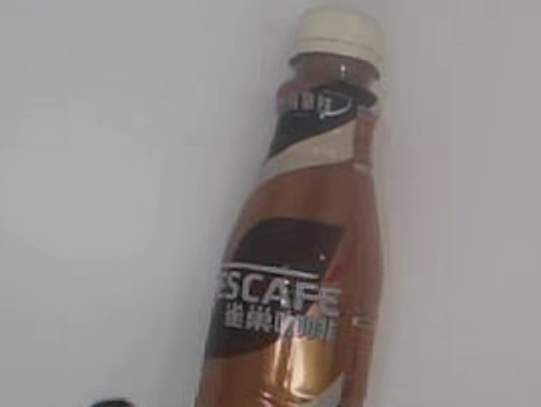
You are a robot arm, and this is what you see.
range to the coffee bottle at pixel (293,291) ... 316 millimeters.
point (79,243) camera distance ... 373 millimeters.
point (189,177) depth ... 377 millimeters.
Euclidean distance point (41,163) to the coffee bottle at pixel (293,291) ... 119 millimeters.
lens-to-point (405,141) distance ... 381 millimeters.
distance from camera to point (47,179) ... 376 millimeters.
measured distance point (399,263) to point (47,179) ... 137 millimeters.
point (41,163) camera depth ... 377 millimeters.
